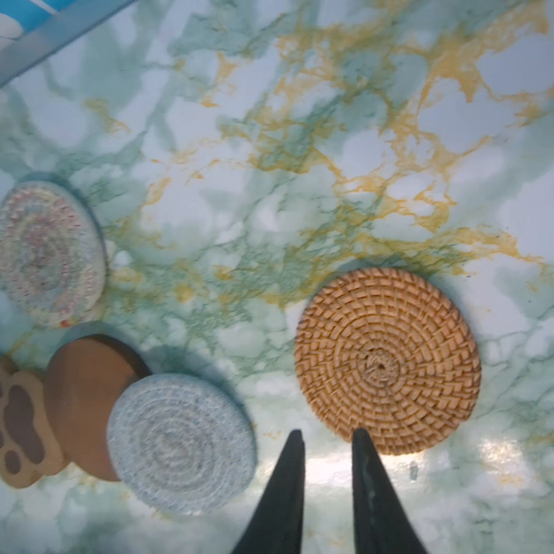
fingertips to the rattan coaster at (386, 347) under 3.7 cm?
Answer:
No
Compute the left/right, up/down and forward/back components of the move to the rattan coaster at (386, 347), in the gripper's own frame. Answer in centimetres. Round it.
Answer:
4 cm to the right, 3 cm down, 8 cm forward
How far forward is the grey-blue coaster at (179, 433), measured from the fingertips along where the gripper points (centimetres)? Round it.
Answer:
8 cm
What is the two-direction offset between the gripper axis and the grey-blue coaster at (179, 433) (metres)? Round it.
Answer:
0.10 m to the left, 0.10 m down
